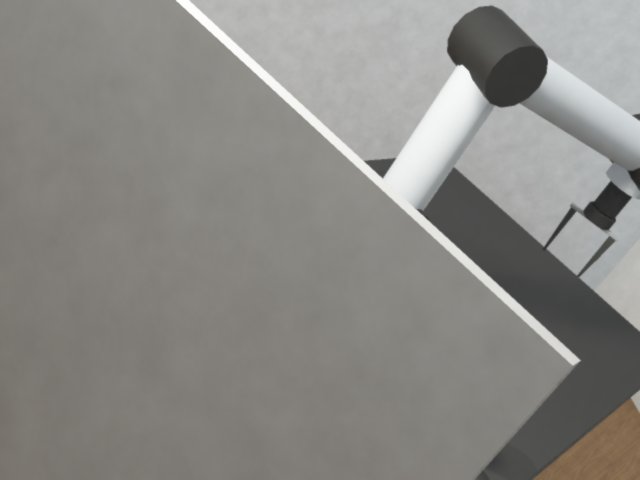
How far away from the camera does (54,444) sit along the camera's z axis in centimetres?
114.1

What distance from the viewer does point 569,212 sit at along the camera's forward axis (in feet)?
6.802

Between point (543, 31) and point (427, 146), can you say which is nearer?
point (427, 146)

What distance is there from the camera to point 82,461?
1124mm

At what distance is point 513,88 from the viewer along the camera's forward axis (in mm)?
1657

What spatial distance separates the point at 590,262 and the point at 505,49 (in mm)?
626

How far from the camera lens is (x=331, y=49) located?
14.216 ft

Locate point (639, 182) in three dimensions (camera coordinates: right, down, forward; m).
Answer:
(0.570, -0.103, 1.968)

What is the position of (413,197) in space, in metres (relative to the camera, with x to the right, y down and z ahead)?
(0.149, -0.068, 1.757)

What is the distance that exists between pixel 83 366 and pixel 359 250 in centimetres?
34.4

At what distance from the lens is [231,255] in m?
1.003

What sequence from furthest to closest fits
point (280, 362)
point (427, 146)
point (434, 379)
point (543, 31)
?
point (543, 31) → point (427, 146) → point (280, 362) → point (434, 379)

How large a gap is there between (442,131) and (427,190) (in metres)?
0.104

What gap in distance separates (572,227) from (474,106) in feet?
11.247

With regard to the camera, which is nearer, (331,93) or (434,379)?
(434,379)

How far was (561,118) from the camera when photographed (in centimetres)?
178.4

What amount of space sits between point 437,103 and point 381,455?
0.871 m

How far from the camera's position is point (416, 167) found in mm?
1735

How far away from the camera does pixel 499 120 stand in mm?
4620

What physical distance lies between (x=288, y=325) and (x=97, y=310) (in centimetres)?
22.3

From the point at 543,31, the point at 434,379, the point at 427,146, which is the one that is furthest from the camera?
the point at 543,31

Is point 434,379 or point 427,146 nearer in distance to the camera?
point 434,379

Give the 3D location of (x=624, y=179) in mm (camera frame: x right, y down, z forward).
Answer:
(551, -109, 1997)
